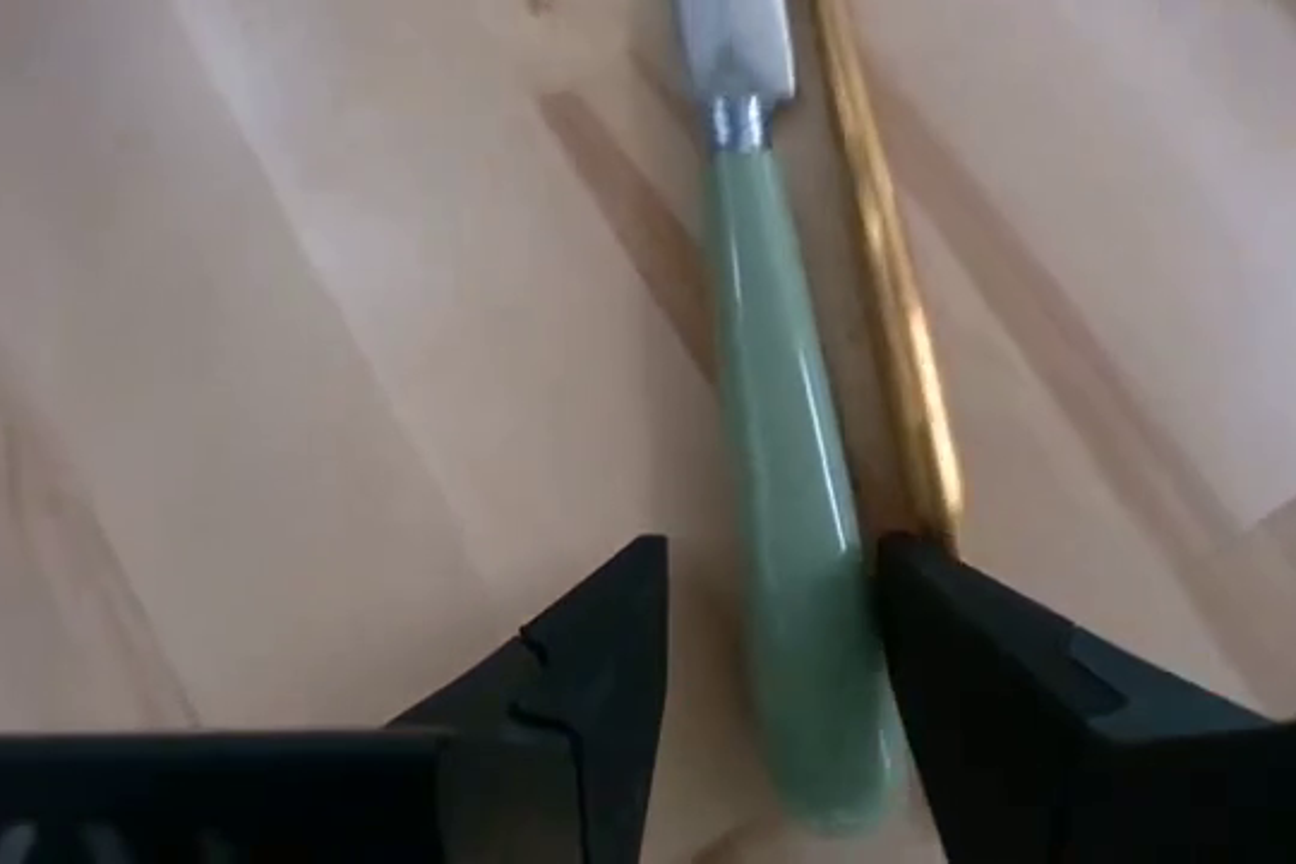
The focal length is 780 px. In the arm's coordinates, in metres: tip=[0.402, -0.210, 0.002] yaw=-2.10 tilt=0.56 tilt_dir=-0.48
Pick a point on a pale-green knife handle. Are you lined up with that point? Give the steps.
Pale-green knife handle: at (793, 505)
Going straight down, the gripper lands at: (780, 565)
Gap right in the image ≈ 0.002 m
Gap up in the image ≈ 0.008 m
Image right, in the arm's axes = (cos(yaw), sin(yaw)) = (cos(-2.10), sin(-2.10)) = (-0.505, -0.863)
Image up, in the arm's axes = (-sin(yaw), cos(yaw)) = (0.863, -0.505)
Move = gap right × image right + gap up × image up = 0.002 × (-0.505, -0.863) + 0.008 × (0.863, -0.505) = (0.006, -0.006) m
Target = tip + move = (0.402, -0.210) + (0.006, -0.006) = (0.408, -0.216) m
Distance to move = √(0.006² + (-0.006)²) = 0.008 m
Lined up (within 0.02 m)? 0.008 < 0.02, so yes
